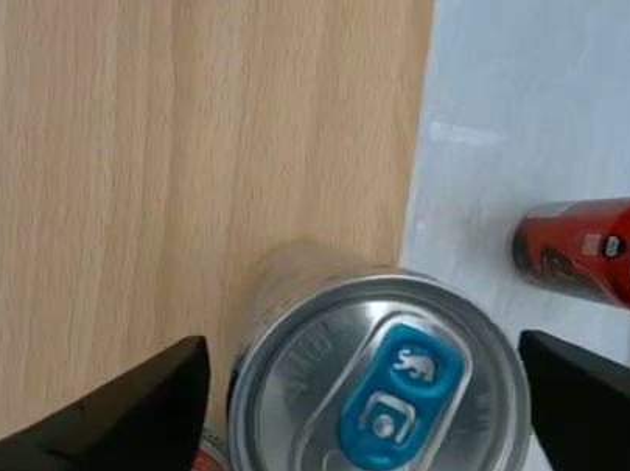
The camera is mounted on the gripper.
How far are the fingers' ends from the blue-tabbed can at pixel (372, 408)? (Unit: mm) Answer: 25
